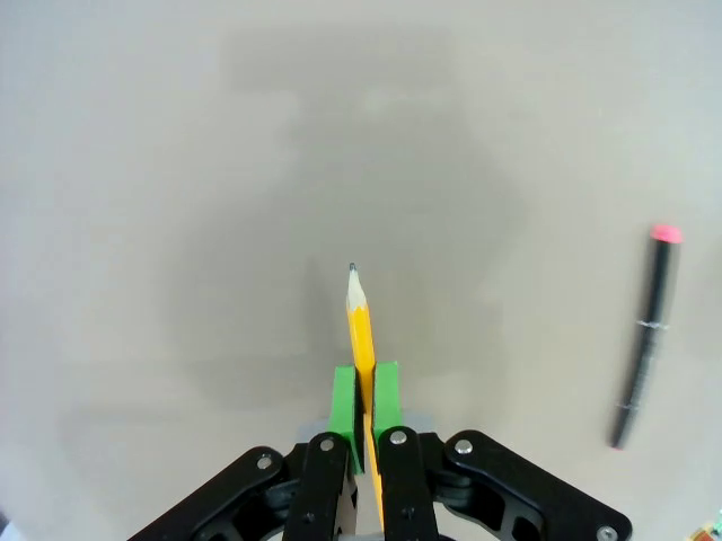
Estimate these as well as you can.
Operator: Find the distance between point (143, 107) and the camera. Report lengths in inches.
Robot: 5.1 in
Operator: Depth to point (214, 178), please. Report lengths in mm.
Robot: 141 mm
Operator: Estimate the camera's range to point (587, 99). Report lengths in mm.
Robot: 134 mm
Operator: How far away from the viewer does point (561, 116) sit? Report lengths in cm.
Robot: 13.7 cm
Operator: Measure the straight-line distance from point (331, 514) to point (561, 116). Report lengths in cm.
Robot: 15.3 cm
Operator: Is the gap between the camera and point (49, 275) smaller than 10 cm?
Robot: no
